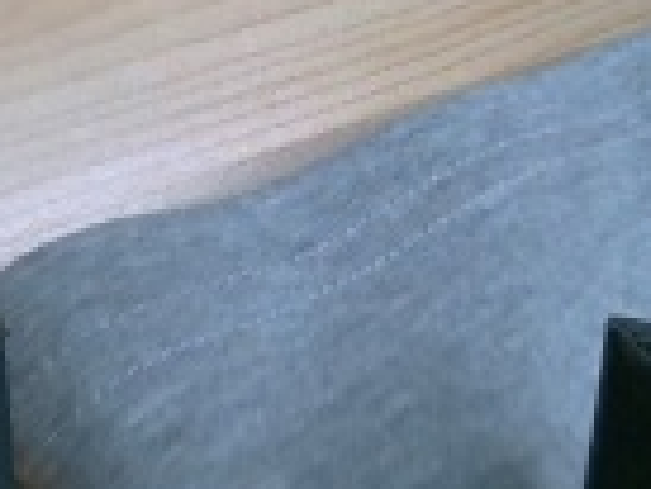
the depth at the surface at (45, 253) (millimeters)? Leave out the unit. 132
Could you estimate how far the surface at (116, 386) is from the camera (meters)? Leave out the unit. 0.107
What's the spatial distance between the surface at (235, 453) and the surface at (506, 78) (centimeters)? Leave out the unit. 12.3
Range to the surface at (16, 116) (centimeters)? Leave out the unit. 16.1
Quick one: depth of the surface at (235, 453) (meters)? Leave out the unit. 0.109
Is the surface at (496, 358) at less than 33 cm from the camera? yep
